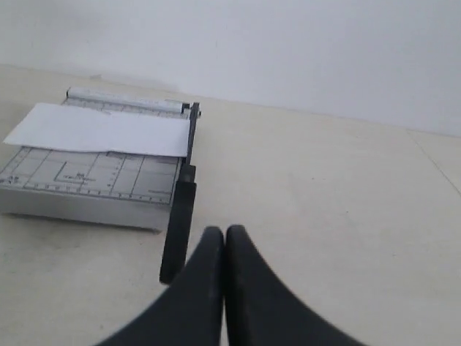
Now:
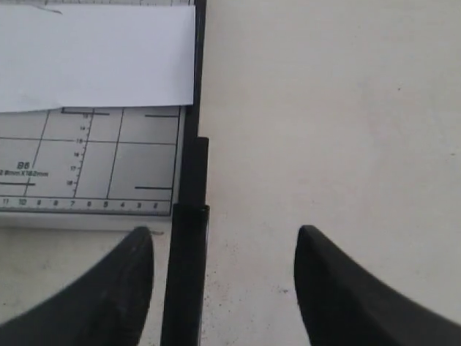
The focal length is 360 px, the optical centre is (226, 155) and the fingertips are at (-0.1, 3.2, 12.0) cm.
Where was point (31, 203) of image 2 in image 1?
[83, 191]
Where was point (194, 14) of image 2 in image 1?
[189, 123]
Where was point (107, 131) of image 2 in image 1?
[133, 166]
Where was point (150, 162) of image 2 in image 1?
[158, 181]
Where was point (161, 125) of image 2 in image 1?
[166, 166]
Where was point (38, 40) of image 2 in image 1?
[96, 123]
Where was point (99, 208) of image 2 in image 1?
[126, 197]
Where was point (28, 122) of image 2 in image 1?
[85, 157]
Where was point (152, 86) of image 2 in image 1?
[162, 149]
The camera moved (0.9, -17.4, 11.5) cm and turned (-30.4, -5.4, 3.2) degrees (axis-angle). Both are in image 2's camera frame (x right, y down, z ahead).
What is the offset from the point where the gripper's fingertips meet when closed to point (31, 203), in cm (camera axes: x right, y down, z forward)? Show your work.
In image 1: (83, 191)
Lens distortion: small
Corrected for the turn = (83, 191) rotated by (30.4, 5.4, -3.2) degrees = (108, 0)
Parallax in y = 0 − 203 = -203 px
Pixels from centre = 0 − 155 = -155 px
Depth = (focal length × move down − pixels from centre × move ahead) / parallax = (360 × (-17.4) − (-155) × 11.5) / (-203) = (-6264 − (-1782.5)) / (-203) = -4481.5 / (-203) = 22.1 cm
Right of the camera = (x − centre x) × depth / focal length = (31 − 226) × 22.1 / 360 = -12.0 cm
Down from the camera = (y − centre y) × depth / focal length = (203 − 155) × 22.1 / 360 = 2.9 cm
From the fingertips = (right, down, depth) − fingertips = (-12.0, 2.9, 22.1) − (-0.1, 3.2, 12.0) = (-11.9, -0.3, 10.1) cm
Between the fingers? no
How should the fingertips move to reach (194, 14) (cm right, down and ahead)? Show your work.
In image 1: (189, 123)
Lens distortion: small
Corrected for the turn = (189, 123) rotated by (30.4, 5.4, -3.2) degrees = (211, -99)
Parallax in y = -99 − 14 = -113 px
Pixels from centre = -99 − 155 = -254 px
Depth = (focal length × move down − pixels from centre × move ahead) / parallax = (360 × (-17.4) − (-254) × 11.5) / (-113) = (-6264 − (-2921)) / (-113) = -3343 / (-113) = 29.6 cm
Right of the camera = (x − centre x) × depth / focal length = (194 − 226) × 29.6 / 360 = -2.6 cm
Down from the camera = (y − centre y) × depth / focal length = (14 − 155) × 29.6 / 360 = -11.6 cm
From the fingertips = (right, down, depth) − fingertips = (-2.6, -11.6, 29.6) − (-0.1, 3.2, 12.0) = (-2.5, -14.8, 17.6) cm
Between the fingers? no
